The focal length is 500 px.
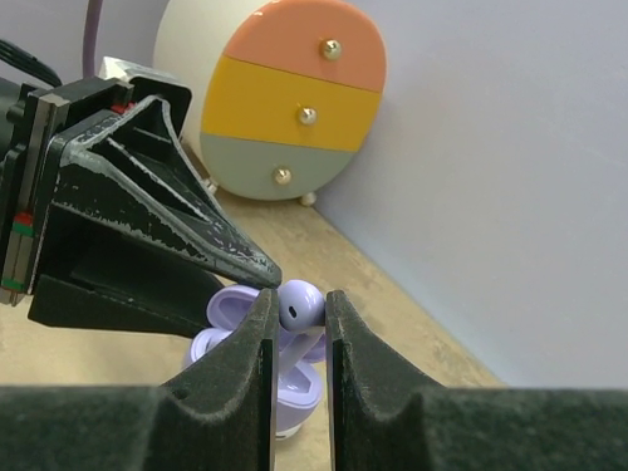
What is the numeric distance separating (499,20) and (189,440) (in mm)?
567

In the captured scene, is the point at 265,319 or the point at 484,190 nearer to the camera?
the point at 265,319

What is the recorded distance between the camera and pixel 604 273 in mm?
466

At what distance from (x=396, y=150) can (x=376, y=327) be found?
0.231 meters

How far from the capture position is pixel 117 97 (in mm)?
223

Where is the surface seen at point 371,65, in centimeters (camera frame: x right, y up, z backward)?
(6.5, 19.4, -56.9)

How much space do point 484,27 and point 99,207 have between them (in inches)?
19.41

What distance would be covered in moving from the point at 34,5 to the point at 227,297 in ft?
1.827

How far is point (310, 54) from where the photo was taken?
20.35 inches

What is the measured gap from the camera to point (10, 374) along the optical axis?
31.8cm

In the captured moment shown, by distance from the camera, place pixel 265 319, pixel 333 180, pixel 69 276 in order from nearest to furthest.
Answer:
pixel 265 319
pixel 69 276
pixel 333 180

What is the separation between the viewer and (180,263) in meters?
0.200

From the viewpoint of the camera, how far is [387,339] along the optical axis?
0.507 metres

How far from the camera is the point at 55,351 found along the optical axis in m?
0.346

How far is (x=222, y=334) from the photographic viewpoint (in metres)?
0.169

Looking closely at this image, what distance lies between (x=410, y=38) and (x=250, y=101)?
219 mm

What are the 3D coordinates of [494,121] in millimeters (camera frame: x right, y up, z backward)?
(192, 122, -529)

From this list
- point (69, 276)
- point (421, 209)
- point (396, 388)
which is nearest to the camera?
point (396, 388)

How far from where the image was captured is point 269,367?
10.5 centimetres

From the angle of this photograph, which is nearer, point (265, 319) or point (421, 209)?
point (265, 319)

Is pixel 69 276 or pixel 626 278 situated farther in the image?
pixel 626 278

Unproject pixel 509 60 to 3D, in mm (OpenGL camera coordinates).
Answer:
(201, 180, -512)

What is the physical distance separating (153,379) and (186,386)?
309 millimetres
